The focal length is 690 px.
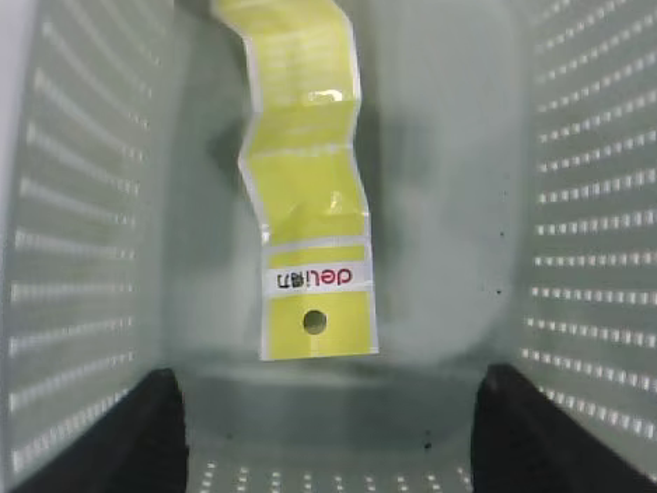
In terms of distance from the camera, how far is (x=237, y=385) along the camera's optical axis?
221mm

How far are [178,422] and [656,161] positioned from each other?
5.27 inches

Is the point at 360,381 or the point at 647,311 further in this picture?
the point at 360,381

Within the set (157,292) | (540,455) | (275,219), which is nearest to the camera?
(540,455)

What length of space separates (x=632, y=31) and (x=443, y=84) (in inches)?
2.37

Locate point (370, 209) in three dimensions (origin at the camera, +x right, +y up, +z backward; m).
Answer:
(0.014, 0.012, -0.225)

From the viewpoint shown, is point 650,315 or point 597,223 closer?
point 650,315

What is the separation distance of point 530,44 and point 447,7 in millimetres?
30

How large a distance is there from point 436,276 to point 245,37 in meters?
0.10

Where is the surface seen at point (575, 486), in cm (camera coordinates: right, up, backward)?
(2.9, -2.8, -8.0)

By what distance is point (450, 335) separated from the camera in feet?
0.75

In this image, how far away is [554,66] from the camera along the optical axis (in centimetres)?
22.0

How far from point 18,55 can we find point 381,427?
6.61 inches

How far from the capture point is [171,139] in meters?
0.22

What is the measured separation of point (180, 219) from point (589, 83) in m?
0.13

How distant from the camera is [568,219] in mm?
208

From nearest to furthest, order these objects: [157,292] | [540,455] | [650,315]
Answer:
[540,455]
[650,315]
[157,292]

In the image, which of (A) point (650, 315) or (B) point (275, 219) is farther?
(B) point (275, 219)

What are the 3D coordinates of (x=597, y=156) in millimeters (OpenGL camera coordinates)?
(77, 26, -197)

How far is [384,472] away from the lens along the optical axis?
21.4cm

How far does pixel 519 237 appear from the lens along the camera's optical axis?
0.748 feet

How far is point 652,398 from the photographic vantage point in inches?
6.47

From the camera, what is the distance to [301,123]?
7.87 inches
